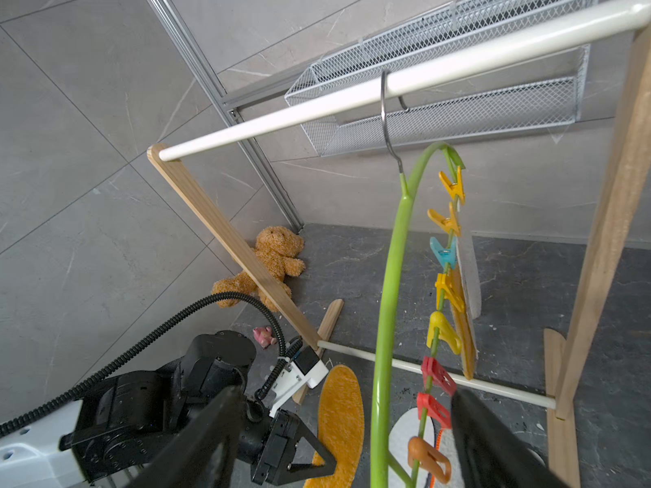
<question>gap between jaw tips and the red clips @ (436, 374)? No need to be exact. Don't use digits.</question>
<answer>One hundred seventy-one millimetres</answer>
